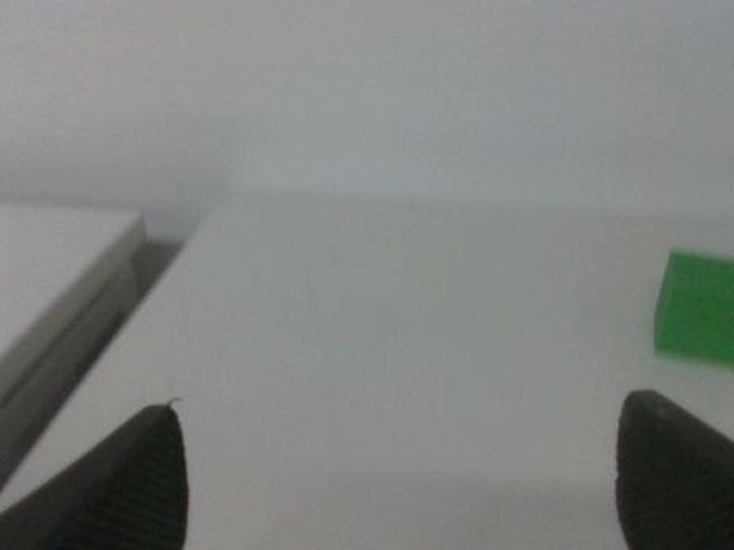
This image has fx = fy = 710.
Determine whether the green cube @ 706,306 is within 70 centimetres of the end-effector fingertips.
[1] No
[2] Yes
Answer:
[2]
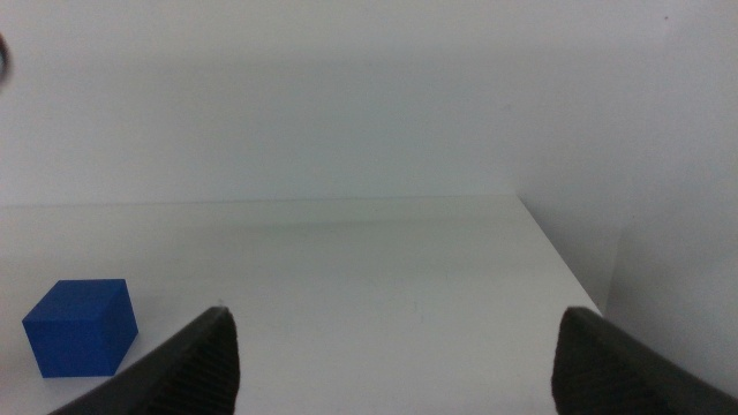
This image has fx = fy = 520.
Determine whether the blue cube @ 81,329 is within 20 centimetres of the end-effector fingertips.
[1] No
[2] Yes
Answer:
[1]
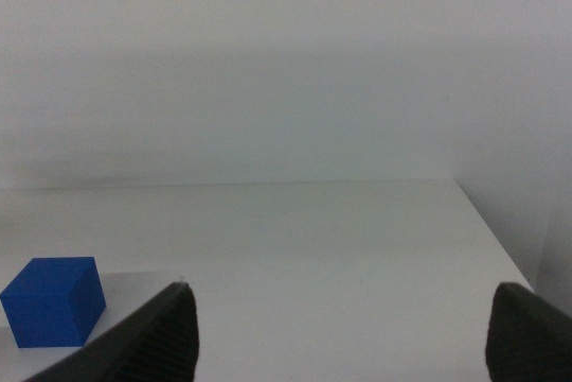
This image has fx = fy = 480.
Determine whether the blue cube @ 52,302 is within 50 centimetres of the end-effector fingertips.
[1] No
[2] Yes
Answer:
[2]
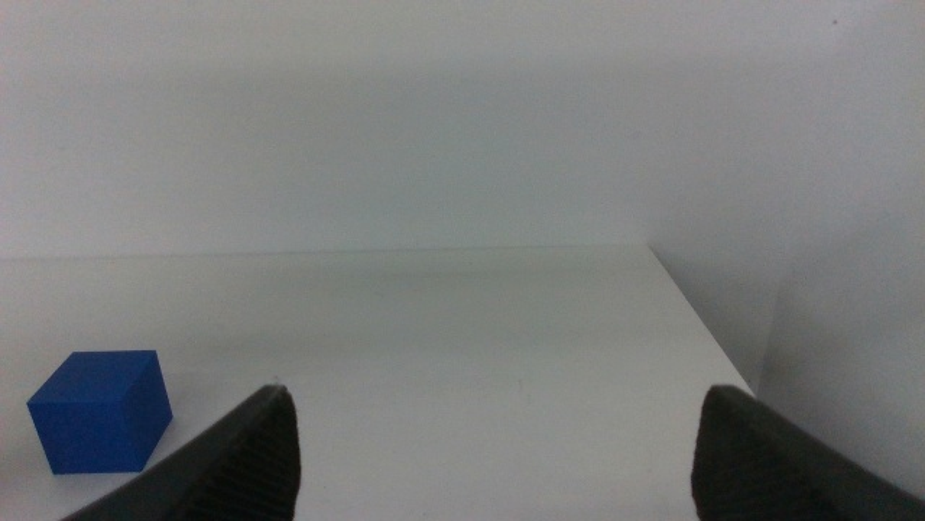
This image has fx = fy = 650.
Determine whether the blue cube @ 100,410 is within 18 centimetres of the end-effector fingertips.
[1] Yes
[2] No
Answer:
[2]
